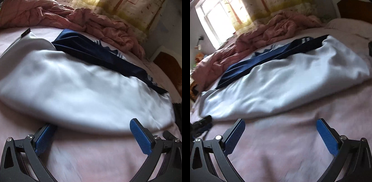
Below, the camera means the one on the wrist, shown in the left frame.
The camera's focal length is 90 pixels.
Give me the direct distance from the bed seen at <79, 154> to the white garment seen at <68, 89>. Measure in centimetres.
9.4 cm

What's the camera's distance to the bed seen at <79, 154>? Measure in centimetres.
8.6 cm

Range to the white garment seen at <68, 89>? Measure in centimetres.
12.8 cm

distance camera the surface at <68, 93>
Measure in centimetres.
12.4 cm

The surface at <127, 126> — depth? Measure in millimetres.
131 mm

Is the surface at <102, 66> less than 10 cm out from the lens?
No

